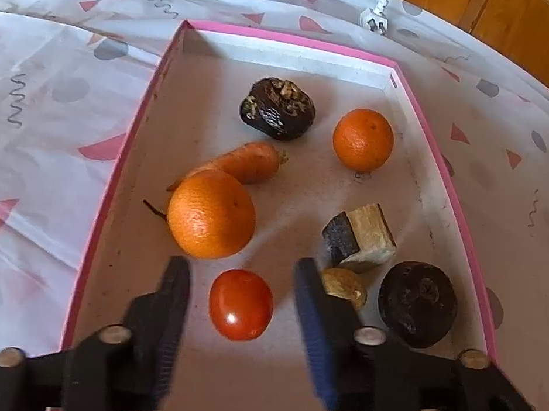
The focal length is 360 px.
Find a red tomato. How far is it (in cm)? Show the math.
Position in the image: (240, 304)
Endpoints: (208, 305), (274, 305)
Span in the image = 274 - 208 = 66 px
True span ~ 2.7 cm
Distance from the camera = focal length * true span / span in the image = 360 * 2.7 / 66 = 14.7 cm
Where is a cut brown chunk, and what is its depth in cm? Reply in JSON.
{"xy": [360, 237], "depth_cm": 15.9}
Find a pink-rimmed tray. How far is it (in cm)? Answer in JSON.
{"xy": [399, 174], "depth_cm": 23.2}
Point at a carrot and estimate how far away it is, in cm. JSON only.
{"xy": [243, 161], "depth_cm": 19.3}
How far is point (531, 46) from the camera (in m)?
0.382
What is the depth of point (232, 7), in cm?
35.9
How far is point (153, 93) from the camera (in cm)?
21.5
